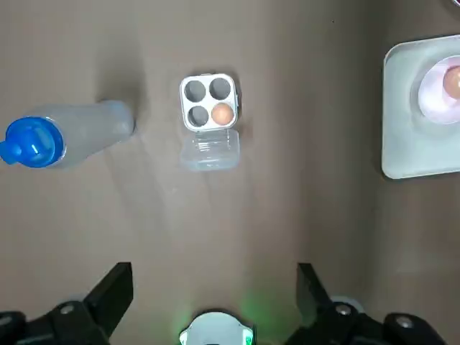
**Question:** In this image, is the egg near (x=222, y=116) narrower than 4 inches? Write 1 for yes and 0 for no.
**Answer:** 1

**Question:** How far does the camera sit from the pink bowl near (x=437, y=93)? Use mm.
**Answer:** 539 millimeters.

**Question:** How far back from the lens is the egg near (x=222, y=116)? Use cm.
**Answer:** 52.0 centimeters.

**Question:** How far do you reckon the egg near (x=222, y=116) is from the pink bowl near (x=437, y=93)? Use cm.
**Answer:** 42.2 centimeters.

